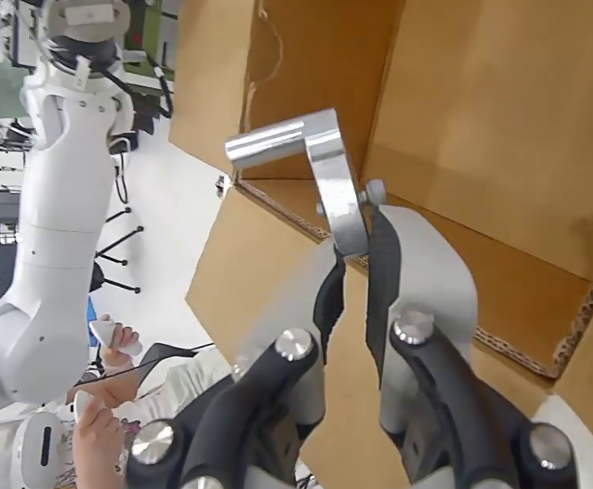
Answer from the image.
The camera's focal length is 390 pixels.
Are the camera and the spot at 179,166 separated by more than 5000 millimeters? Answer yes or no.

No.

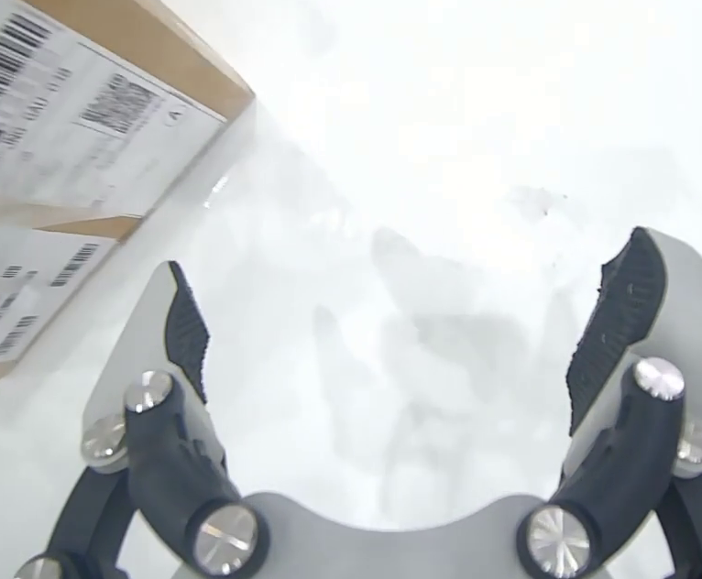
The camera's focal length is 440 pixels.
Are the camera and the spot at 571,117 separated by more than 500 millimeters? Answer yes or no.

No.

